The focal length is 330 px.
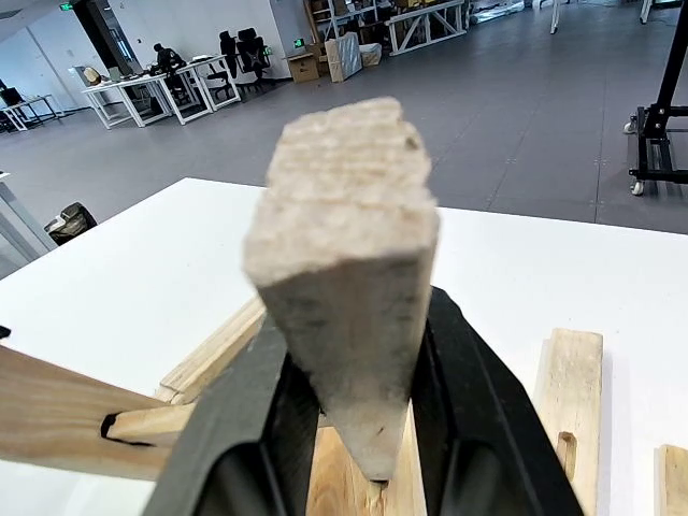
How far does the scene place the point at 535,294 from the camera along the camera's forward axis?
306 mm

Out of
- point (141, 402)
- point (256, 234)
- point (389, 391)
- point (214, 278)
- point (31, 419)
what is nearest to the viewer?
point (256, 234)

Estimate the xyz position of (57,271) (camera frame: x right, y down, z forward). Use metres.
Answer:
(-0.542, -0.005, 0.589)

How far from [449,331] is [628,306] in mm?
292

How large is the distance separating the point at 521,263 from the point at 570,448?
187 millimetres

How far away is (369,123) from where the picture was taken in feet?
0.212

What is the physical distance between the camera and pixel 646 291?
279mm

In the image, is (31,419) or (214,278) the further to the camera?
(214,278)

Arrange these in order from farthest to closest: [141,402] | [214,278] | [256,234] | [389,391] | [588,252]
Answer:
[214,278]
[588,252]
[141,402]
[389,391]
[256,234]

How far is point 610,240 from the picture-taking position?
0.332 metres

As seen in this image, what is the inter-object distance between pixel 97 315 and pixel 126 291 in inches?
1.83

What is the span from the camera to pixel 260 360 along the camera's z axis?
0.206ft

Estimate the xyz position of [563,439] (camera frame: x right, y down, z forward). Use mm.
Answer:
(126, 101, 199)

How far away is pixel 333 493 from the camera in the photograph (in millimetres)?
202

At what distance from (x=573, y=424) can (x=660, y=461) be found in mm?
52

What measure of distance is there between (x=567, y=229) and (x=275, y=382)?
1.282ft

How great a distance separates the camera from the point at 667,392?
0.217 m

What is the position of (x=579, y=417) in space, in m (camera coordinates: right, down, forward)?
(0.139, 0.090, 0.204)

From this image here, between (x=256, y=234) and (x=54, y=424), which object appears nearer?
(x=256, y=234)

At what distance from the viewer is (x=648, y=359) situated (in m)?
0.237

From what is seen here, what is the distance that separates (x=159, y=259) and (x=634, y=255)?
623 mm

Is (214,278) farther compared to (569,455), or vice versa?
(214,278)

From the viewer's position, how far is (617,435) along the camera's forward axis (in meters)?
0.207
